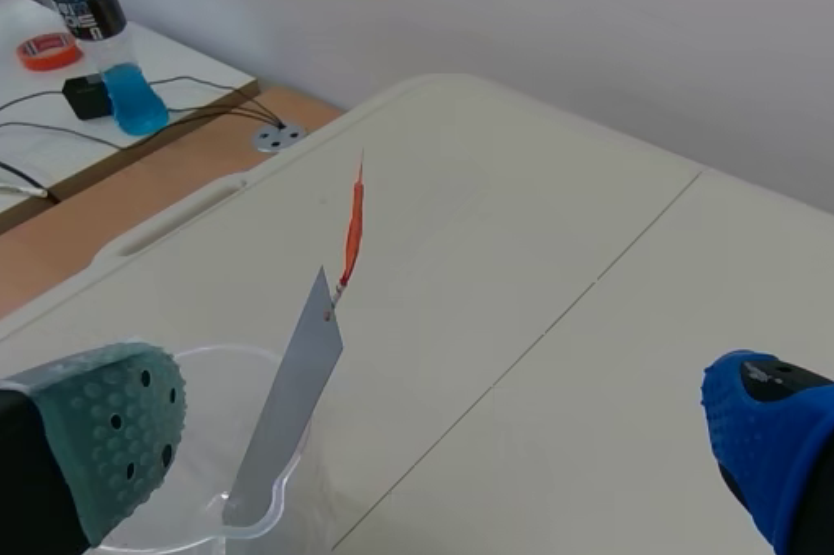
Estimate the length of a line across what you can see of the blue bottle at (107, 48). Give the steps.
Physical span: about 6.2 cm
Edges: (89, 58), (129, 37)
Span in pixels = sqrt((129 - 89)^2 + (58 - 37)^2) = 45 px
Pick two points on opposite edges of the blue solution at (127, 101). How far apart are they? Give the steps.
Physical span: about 6.1 cm
Edges: (113, 109), (152, 89)
Span in pixels = sqrt((152 - 113)^2 + (109 - 89)^2) = 44 px
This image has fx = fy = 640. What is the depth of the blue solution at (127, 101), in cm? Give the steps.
Depth = focal length * physical span / span in pixels = 640 * 6.1 / 44 = 88.7 cm
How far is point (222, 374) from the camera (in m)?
0.273
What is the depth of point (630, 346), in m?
0.375
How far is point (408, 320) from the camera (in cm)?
39.1
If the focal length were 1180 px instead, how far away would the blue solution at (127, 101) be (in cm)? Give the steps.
Depth = focal length * physical span / span in pixels = 1180 * 6.1 / 44 = 163.6 cm
